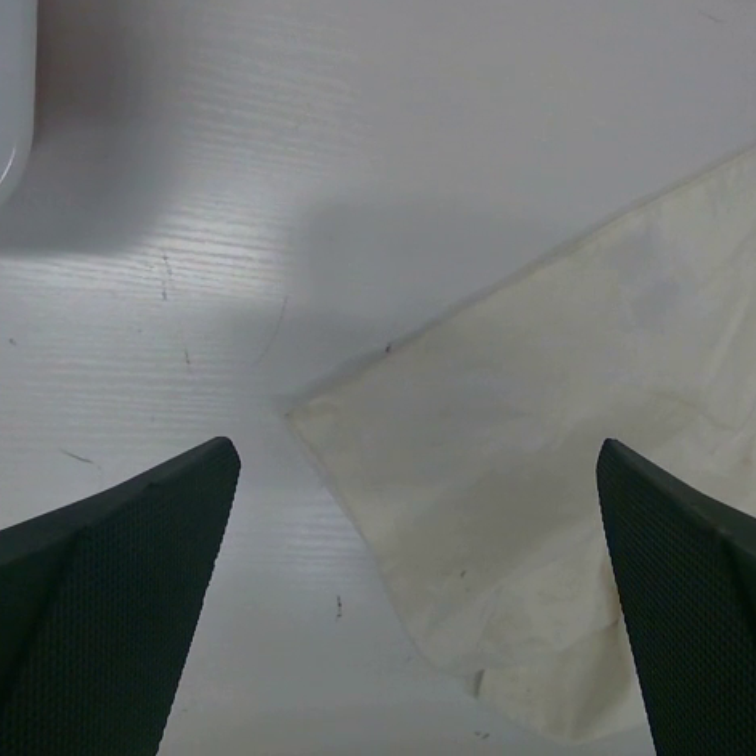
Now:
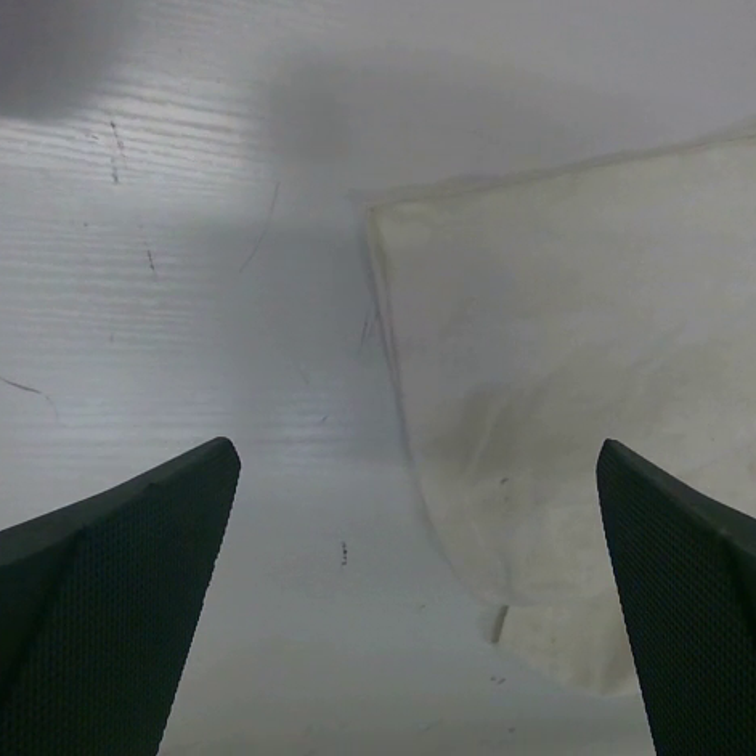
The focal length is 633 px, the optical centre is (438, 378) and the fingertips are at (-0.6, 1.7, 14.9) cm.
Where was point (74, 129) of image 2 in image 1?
[136, 261]
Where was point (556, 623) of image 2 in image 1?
[530, 675]
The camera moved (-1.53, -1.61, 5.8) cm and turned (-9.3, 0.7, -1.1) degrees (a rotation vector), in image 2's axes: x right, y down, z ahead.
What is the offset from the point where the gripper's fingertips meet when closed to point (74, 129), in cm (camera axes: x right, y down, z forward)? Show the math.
In image 1: (136, 261)
Lens distortion: small
Corrected for the turn = (136, 261) rotated by (9.3, -0.7, 1.1) degrees = (116, 143)
Parallax in x = 116 − 74 = 42 px
Pixels from centre = 116 − 438 = -322 px
Depth = (focal length × move right − pixels from centre × move ahead) / parallax = (633 × (-1.53) − (-322) × 5.8) / 42 = (-968.49 − (-1867.6)) / 42 = 899.11 / 42 = 21.4 cm
Right of the camera ≈ -12.4 cm
Down from the camera ≈ -8.6 cm
From the fingertips = (right, down, depth) − fingertips = (-12.4, -8.6, 21.4) − (-0.6, 1.7, 14.9) = (-11.8, -10.3, 6.5) cm
If I closed now, would that point be between the fingertips? no
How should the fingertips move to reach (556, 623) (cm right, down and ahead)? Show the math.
In image 1: (530, 675)
Lens distortion: small
Corrected for the turn = (530, 675) rotated by (9.3, -0.7, 1.1) degrees = (512, 559)
Parallax in y = 559 − 623 = -64 px
Pixels from centre = 559 − 378 = 181 px
Depth = (focal length × move down − pixels from centre × move ahead) / parallax = (633 × (-1.61) − 181 × 5.8) / (-64) = (-1019.13 − 1049.8) / (-64) = -2068.93 / (-64) = 32.3 cm
Right of the camera = (x − centre x) × depth / focal length = (556 − 438) × 32.3 / 633 = 6.0 cm
Down from the camera = (y − centre y) × depth / focal length = (623 − 378) × 32.3 / 633 = 12.5 cm
From the fingertips = (right, down, depth) − fingertips = (6.0, 12.5, 32.3) − (-0.6, 1.7, 14.9) = (6.6, 10.8, 17.4) cm
If I closed now, would that point be between the fingertips? no
